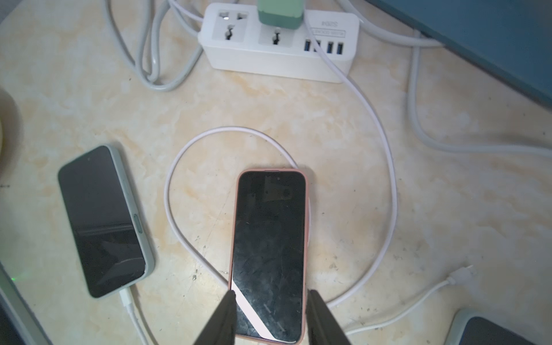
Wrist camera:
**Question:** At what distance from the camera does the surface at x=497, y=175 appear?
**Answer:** 18.1 centimetres.

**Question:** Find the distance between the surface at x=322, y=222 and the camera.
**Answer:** 19.5 centimetres.

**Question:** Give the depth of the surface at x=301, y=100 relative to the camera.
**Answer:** 21.2 centimetres.

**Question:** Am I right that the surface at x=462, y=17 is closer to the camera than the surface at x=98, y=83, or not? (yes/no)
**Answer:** Yes.

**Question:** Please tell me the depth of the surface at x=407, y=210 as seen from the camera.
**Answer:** 18.7 centimetres.

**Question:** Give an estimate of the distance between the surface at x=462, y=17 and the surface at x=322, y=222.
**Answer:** 23.0 centimetres.

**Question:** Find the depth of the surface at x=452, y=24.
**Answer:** 18.9 centimetres.

